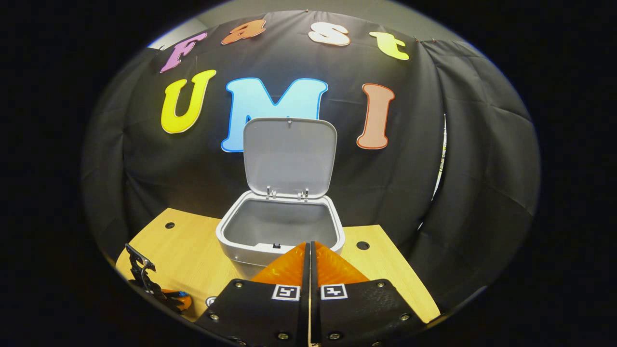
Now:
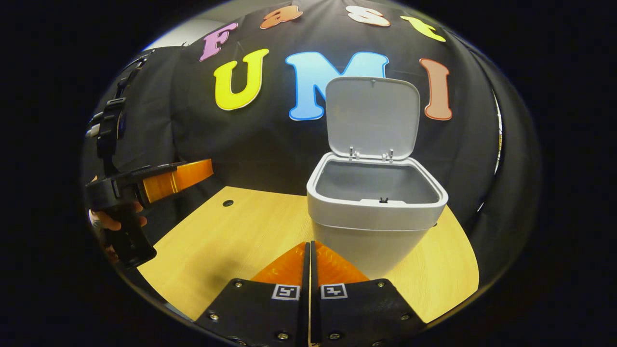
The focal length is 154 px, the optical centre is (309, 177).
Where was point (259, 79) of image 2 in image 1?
[199, 104]
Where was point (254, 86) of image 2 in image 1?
[194, 111]
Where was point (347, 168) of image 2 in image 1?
[263, 207]
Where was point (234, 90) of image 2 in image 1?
[177, 113]
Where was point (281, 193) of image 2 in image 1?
[216, 217]
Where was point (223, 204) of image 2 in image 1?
[166, 226]
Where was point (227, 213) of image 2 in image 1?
[170, 235]
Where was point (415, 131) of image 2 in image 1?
[330, 170]
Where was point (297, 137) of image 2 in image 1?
[227, 166]
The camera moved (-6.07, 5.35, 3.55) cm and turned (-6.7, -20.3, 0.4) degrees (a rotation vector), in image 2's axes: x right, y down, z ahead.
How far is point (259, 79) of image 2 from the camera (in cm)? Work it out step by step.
In image 1: (199, 104)
Lens distortion: too large to triangulate
Estimated depth ~ 42.4 cm
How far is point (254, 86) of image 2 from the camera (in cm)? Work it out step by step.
In image 1: (194, 111)
Lens distortion: too large to triangulate
Estimated depth ~ 44.0 cm
